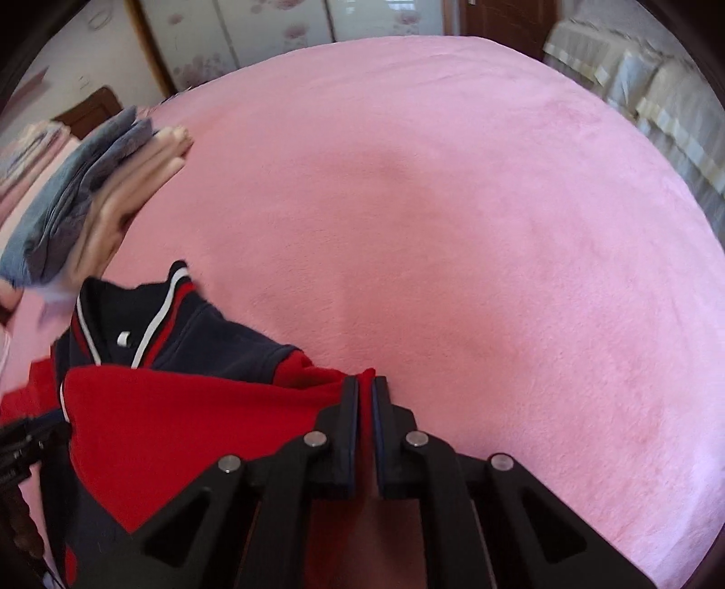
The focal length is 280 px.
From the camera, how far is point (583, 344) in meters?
0.100

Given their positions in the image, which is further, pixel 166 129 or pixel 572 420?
pixel 166 129

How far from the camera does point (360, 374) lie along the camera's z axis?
114 mm

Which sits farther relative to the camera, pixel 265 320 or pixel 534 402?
pixel 265 320

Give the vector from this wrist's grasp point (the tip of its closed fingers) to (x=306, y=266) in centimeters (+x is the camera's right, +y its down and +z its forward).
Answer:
(-3.2, -6.1, 1.8)

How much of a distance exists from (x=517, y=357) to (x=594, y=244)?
9.8 centimetres

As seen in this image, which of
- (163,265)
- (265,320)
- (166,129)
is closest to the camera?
(265,320)

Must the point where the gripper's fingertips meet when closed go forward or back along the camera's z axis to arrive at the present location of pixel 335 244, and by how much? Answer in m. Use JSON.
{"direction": "forward", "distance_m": 0.022}

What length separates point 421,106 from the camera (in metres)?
0.232

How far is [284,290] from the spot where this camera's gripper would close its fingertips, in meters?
0.066

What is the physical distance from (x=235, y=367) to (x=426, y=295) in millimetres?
92

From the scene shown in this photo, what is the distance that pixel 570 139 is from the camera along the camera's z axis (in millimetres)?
180

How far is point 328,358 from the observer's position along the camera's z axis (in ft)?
0.397

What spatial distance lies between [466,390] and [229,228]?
18.0cm

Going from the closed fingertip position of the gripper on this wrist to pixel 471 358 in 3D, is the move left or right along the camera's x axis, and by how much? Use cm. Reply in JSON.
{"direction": "right", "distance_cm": 4.4}

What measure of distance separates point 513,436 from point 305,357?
0.299ft

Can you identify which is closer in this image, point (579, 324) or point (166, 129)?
point (579, 324)

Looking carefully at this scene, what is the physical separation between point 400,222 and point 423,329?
6.7 cm

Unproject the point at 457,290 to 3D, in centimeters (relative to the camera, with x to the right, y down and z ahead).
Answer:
(4.4, -1.0, 12.5)

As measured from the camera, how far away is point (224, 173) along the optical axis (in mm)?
221

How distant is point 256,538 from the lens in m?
0.037

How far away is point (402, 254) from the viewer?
14.0cm

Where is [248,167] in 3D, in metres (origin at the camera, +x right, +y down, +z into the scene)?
(-0.106, -0.133, 0.215)

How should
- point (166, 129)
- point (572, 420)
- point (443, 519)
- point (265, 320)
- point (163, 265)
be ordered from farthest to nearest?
point (166, 129)
point (163, 265)
point (265, 320)
point (572, 420)
point (443, 519)

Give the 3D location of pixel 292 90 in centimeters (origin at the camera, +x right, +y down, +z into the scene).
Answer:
(-11.8, -36.7, 34.0)

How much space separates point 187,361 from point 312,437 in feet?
0.288

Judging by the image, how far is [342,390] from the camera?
95mm
